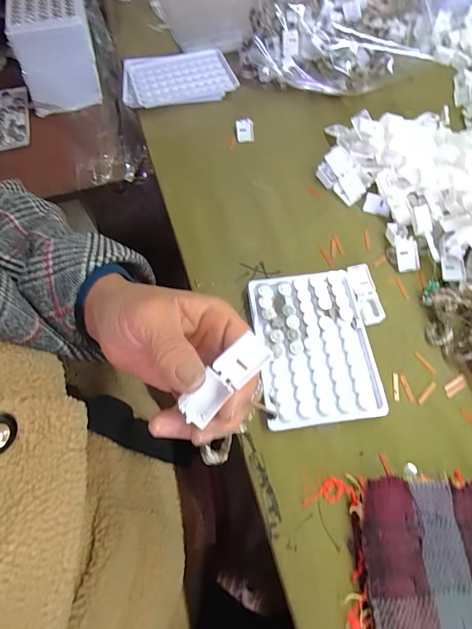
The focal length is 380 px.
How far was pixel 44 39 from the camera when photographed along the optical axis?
45.5 cm

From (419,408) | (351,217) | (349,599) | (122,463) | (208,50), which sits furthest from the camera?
(208,50)

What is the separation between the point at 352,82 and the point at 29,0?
0.434 m

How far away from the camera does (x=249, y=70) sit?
19.17 inches

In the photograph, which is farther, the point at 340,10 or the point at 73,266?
the point at 340,10

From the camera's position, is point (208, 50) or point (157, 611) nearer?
point (157, 611)

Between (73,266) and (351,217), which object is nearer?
(73,266)

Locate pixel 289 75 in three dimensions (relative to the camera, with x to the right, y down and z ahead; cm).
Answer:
(6.8, -30.1, 45.1)

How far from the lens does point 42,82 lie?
1.683ft

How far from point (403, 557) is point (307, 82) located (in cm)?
48.4

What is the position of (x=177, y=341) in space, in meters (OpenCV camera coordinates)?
(-0.032, 0.013, 0.218)

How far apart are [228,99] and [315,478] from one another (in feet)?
1.445

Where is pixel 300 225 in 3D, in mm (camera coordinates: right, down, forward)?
(68, -94, 390)

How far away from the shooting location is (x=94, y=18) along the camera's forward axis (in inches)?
21.88

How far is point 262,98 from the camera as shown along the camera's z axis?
0.483 metres

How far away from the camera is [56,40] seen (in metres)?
0.457

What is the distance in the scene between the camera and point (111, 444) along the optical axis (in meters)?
0.335

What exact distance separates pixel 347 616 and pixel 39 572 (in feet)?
0.610

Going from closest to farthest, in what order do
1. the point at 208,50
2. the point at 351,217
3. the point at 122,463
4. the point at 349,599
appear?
1. the point at 349,599
2. the point at 122,463
3. the point at 351,217
4. the point at 208,50

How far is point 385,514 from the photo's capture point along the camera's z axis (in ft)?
0.875

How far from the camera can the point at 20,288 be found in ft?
0.937

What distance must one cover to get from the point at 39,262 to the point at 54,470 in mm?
143

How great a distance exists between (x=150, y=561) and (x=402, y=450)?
0.225 meters
